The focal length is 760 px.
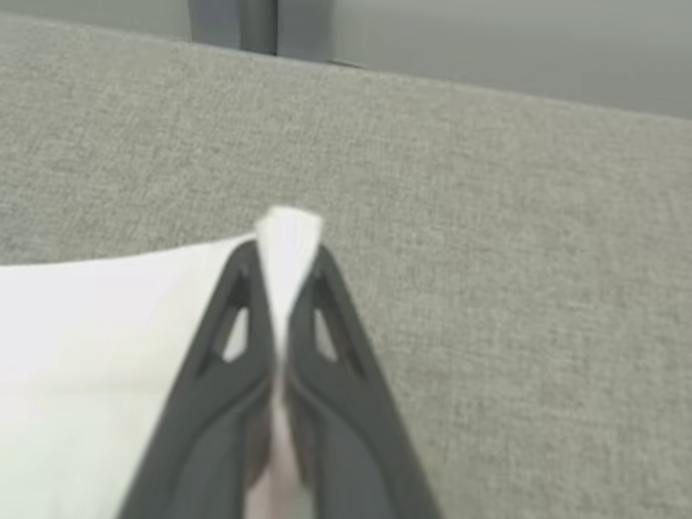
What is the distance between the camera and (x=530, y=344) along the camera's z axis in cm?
18.6

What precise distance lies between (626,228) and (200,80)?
131 mm

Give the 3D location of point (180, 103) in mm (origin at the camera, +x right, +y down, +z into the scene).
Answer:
(-50, -47, 221)

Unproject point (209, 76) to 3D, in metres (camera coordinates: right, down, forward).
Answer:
(-0.043, -0.057, 0.229)

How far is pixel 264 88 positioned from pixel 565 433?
130mm

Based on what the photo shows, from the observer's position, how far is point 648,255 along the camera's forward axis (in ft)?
0.671

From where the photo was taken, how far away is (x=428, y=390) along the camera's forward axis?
177mm

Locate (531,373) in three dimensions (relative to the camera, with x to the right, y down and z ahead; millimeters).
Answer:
(43, 27, 182)

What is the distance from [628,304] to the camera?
195 millimetres

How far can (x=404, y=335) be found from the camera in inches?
7.23

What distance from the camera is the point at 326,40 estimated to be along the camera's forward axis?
54.6 centimetres

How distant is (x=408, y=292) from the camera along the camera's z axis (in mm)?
190

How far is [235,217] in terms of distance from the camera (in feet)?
0.646

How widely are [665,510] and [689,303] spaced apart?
0.055 metres

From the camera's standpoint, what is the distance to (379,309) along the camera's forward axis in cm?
18.7

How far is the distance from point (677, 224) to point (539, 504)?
3.60 inches

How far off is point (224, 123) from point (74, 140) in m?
0.043
